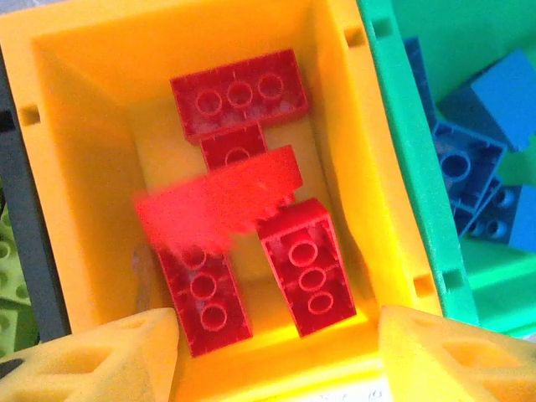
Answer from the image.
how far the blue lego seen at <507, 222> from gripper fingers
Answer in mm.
139 millimeters.
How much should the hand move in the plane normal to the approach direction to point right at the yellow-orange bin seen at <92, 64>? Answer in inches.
Left: 2.9 inches, then up: 2.6 inches.
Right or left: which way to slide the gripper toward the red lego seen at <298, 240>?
Right.
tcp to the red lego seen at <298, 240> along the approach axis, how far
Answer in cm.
6.1 centimeters.
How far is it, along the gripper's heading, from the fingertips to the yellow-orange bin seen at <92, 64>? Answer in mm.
71 millimeters.
